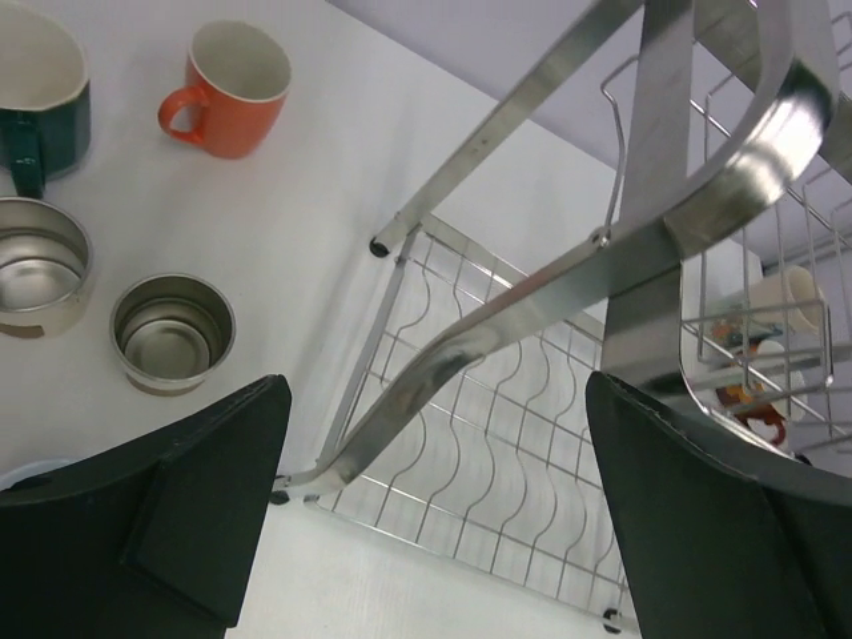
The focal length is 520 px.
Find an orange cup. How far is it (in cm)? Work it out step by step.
Pixel: (244, 109)
Edge pixels: (202, 147), (258, 29)
Span in pixels = sqrt((258 - 202)^2 + (147 - 29)^2) = 131 px
True span: about 11.4 cm
Distance from the camera = focal length * true span / span in pixels = 520 * 11.4 / 131 = 45.3 cm
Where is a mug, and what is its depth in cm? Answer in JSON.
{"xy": [45, 120], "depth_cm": 33.5}
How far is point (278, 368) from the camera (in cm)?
45.8
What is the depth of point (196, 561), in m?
0.094
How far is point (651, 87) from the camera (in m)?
0.215
